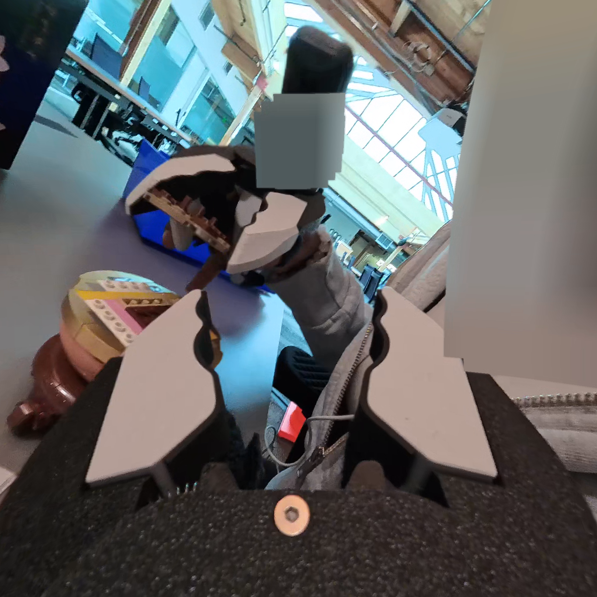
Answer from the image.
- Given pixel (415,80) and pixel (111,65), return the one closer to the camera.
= pixel (111,65)
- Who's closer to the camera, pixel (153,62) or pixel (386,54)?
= pixel (386,54)
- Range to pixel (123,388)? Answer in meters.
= 0.08
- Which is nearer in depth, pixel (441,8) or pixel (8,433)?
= pixel (8,433)
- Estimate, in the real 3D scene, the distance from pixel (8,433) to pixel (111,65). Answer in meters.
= 4.28
